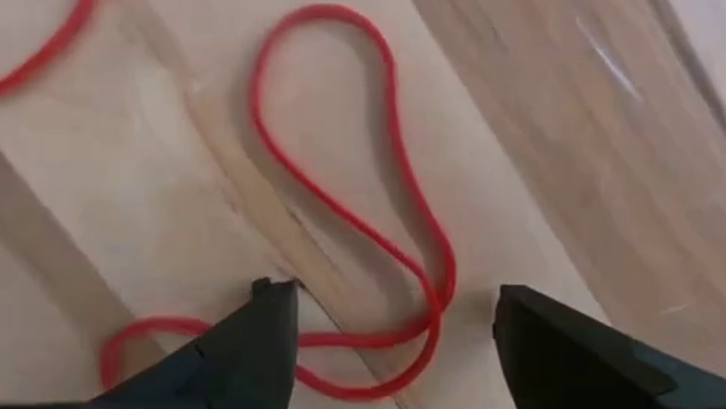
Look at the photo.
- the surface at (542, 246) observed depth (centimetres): 11.0
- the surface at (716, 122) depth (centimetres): 10.7
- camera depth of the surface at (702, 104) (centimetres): 10.6
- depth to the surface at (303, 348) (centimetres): 11.1
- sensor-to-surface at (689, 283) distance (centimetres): 11.4
